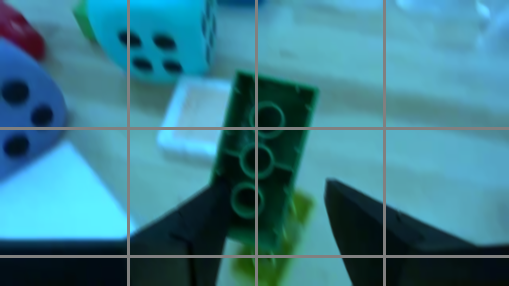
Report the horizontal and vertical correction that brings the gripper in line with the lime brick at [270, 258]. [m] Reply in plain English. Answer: The end effector points straight at the lime brick at [270, 258] after shifting 0.002 meters left and 0.061 meters down.
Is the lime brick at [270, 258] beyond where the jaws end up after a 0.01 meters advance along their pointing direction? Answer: yes
